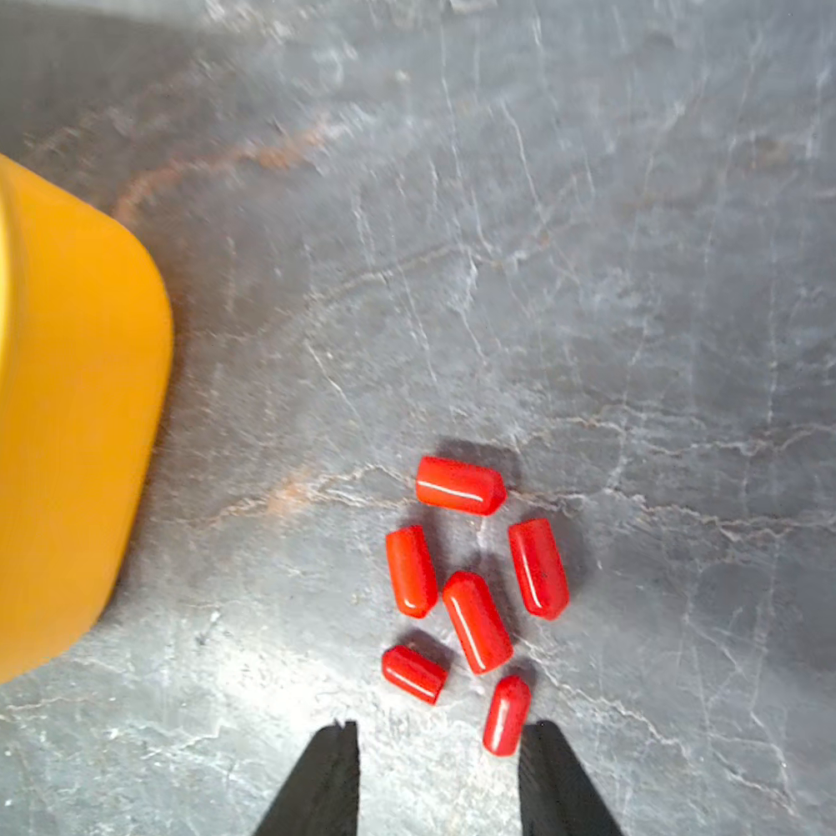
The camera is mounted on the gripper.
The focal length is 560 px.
the yellow box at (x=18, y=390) forward distance from tips along the approach axis: 5.6 centimetres
pre-approach TCP alignment for the yellow box: 9.6 centimetres to the left, then 4.2 centimetres up
